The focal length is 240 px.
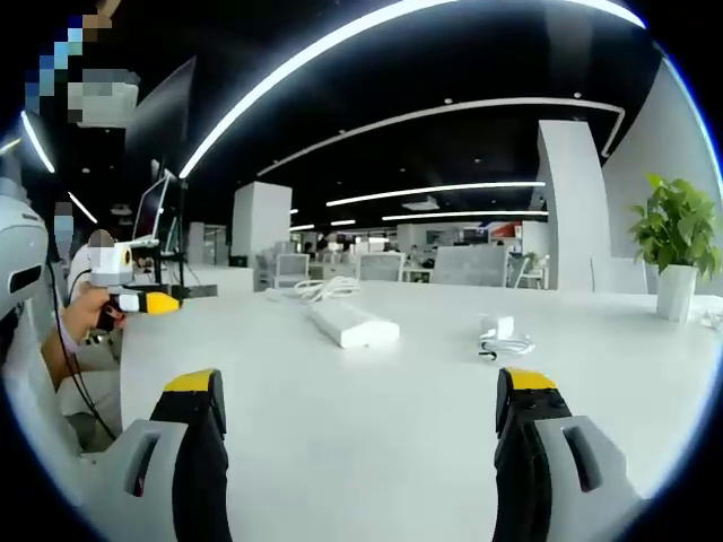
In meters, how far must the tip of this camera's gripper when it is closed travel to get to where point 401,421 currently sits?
0.073

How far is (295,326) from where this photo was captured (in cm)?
41.7

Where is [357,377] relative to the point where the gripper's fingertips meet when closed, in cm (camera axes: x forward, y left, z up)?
(10.9, 1.4, -5.8)

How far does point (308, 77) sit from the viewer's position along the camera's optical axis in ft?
6.609

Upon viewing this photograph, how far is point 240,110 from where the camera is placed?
2.054 m

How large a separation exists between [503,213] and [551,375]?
5025 mm

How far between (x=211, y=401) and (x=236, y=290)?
226.5cm

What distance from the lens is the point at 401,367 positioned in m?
0.259

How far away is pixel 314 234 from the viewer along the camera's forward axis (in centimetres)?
521.7

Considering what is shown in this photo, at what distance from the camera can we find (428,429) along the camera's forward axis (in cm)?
14.5

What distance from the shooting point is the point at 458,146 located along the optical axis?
3102 mm

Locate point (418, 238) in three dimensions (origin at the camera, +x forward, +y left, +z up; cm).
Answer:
(479.9, -120.7, 65.0)

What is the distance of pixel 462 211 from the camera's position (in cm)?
450.9

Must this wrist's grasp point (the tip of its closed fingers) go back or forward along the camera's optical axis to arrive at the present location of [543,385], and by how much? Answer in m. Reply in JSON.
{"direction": "back", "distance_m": 0.056}

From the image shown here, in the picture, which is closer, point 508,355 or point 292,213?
point 508,355

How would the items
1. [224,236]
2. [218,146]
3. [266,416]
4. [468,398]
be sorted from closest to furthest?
[266,416], [468,398], [218,146], [224,236]

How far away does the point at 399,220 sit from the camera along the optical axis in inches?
190.14

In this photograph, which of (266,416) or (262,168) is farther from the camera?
(262,168)

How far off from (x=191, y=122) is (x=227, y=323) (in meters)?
3.663

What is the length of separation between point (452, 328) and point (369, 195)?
4748 millimetres

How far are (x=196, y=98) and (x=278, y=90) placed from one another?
111.3 cm

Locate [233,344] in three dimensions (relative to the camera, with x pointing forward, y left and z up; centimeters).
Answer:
(29.9, 18.1, -10.7)

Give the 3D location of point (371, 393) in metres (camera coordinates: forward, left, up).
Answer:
(0.204, -0.011, -0.116)

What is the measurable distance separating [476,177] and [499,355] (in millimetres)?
4494

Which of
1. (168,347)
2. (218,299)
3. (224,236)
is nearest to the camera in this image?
(168,347)

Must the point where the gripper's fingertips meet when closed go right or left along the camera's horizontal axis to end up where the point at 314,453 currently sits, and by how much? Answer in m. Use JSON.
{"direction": "left", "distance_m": 0.041}

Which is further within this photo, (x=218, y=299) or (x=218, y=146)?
(x=218, y=146)
